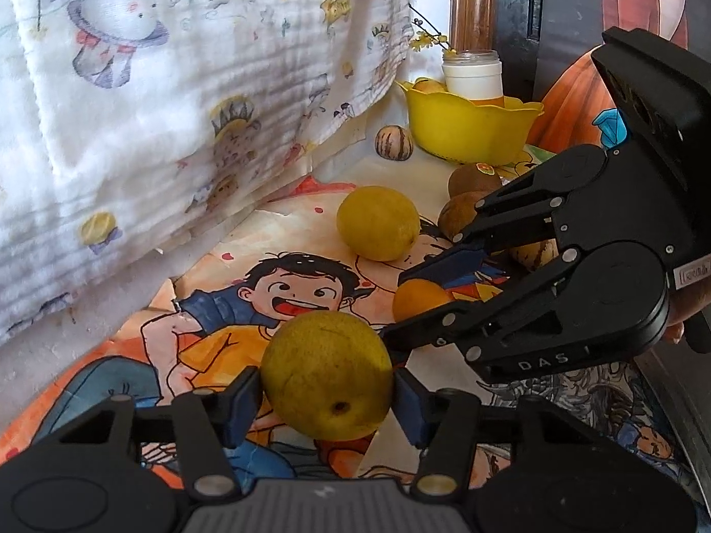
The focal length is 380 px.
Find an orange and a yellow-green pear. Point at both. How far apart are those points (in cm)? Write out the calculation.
Orange: pixel (417, 299), depth ≈ 19.9 cm
Yellow-green pear: pixel (328, 376), depth ≈ 11.6 cm
Offset across the image ≈ 5.3 cm
Depth offset = 19.9 − 11.6 = 8.3 cm
Total distance = √(offset across the image² + depth offset²) = √(5.3² + 8.3²) = 9.8 cm
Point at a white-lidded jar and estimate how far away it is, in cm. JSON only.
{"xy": [471, 77], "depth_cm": 40.8}
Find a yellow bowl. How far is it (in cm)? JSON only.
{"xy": [471, 125], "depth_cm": 41.8}
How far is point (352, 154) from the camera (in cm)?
44.5
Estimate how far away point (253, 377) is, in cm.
13.0
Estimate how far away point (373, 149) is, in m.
0.492
